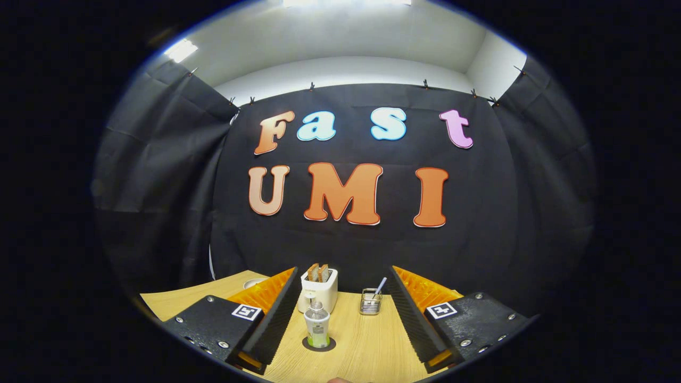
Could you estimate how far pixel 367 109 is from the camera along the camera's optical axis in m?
0.846

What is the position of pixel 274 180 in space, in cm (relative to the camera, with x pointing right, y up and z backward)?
(-37.1, 11.2, -87.7)

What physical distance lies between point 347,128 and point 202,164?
1047 mm

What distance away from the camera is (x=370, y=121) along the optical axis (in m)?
0.820

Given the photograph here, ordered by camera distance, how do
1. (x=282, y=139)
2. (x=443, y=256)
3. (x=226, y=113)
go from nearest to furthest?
(x=443, y=256) < (x=282, y=139) < (x=226, y=113)

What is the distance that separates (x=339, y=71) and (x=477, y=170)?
138.1 cm

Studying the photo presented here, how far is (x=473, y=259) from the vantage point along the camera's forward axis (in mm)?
590

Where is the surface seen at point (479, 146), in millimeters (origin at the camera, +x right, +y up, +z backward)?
(707, 314, -669)

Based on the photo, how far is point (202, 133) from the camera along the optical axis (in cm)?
92.7

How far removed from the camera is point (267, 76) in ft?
4.434

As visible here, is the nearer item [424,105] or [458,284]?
[458,284]

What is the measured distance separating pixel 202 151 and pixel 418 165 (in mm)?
1409

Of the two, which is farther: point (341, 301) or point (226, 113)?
point (226, 113)

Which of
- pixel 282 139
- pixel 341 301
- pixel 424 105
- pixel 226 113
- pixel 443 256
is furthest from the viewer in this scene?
pixel 226 113

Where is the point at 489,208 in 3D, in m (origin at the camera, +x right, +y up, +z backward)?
(0.676, -0.053, -0.607)

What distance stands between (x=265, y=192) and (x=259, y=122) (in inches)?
26.59

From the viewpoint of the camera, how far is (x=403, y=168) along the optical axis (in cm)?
72.7

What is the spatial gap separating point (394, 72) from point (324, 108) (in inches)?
28.23

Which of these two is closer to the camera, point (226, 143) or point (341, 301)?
point (341, 301)

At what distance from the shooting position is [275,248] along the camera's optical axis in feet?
2.713

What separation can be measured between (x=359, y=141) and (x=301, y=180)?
0.358 metres

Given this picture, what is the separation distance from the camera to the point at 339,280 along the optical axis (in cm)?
71.3

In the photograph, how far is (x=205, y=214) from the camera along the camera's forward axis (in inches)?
35.61
